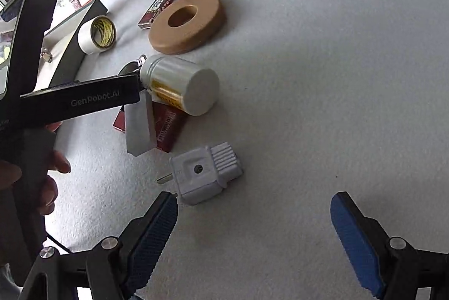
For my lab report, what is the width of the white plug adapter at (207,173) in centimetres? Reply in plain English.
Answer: About 4.2 cm, judging by the image.
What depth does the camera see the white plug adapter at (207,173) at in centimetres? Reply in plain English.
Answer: Somewhere near 13.8 cm.
